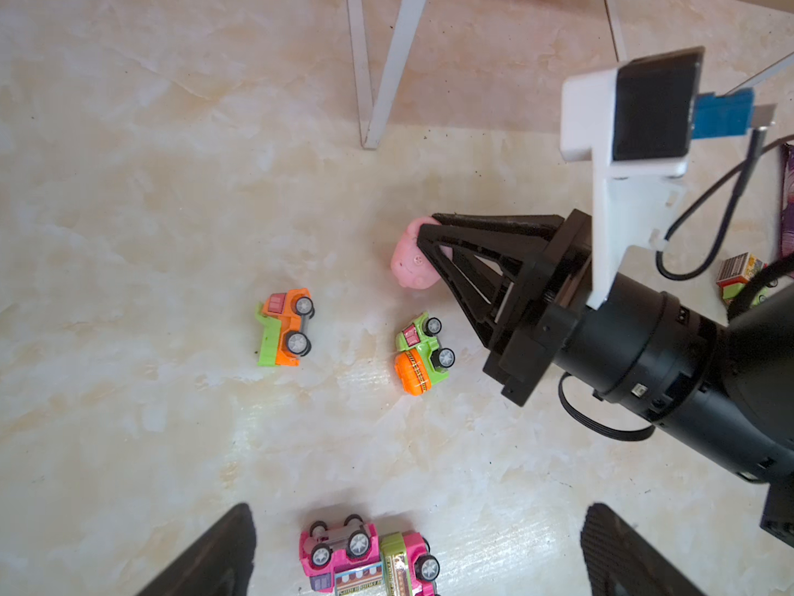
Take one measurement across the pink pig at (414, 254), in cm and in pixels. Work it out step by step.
Physical size ≈ 4.5 cm
Opposite edges: (414, 219), (415, 289)
Size in pixels = √((415 − 414)² + (289 − 219)²) = 70 px
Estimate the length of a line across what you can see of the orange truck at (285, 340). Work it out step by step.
Physical size ≈ 4.3 cm
Opposite edges: (284, 293), (287, 366)
Size in pixels = √((287 − 284)² + (366 − 293)²) = 73 px
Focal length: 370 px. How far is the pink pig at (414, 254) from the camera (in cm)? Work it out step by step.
Depth = focal length × physical size ÷ size in pixels = 370 × 4.5 ÷ 70 = 23.8 cm
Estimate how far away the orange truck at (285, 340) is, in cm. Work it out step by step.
Depth = focal length × physical size ÷ size in pixels = 370 × 4.3 ÷ 73 = 21.8 cm
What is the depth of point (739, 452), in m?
0.161
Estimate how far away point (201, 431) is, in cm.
23.0
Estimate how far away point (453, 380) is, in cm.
28.3
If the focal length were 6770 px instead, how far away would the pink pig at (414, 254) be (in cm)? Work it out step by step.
Depth = focal length × physical size ÷ size in pixels = 6770 × 4.5 ÷ 70 = 435.2 cm
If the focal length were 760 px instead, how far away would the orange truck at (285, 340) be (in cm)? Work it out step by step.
Depth = focal length × physical size ÷ size in pixels = 760 × 4.3 ÷ 73 = 44.8 cm
